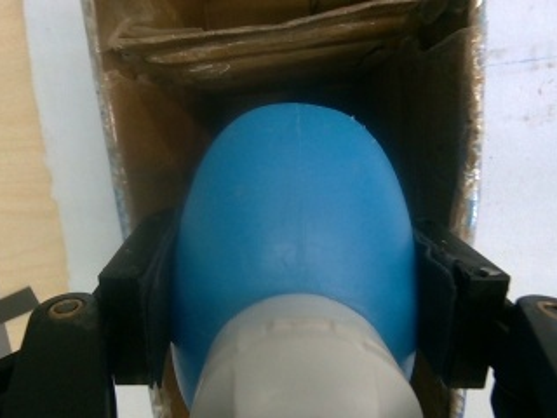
the blue bottle located at (293, 216) depth value: 8 centimeters
camera depth of the spot at pixel (456, 152): 11 centimeters
the spot at pixel (472, 276) distance from viewpoint: 7 centimeters
farther one between the spot at pixel (187, 87) and the spot at pixel (105, 208): the spot at pixel (105, 208)
the spot at pixel (456, 152) to the blue bottle located at (293, 216) dist: 6 centimeters
estimated depth of the spot at pixel (21, 199): 30 centimeters
the spot at pixel (448, 305) depth value: 8 centimeters
